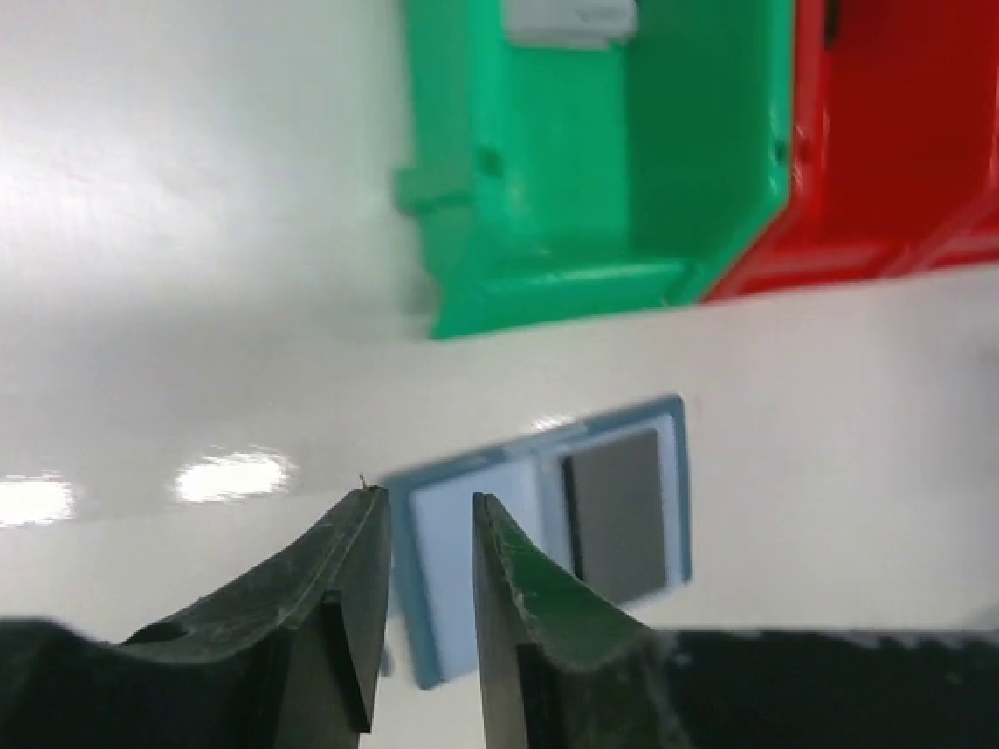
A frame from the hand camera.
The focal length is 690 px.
Best lateral move for the gripper to clear the green bin at (582, 182): left.
For the green bin at (582, 182) to get to the red bin at (896, 161), it must be dragged across the image to the right.
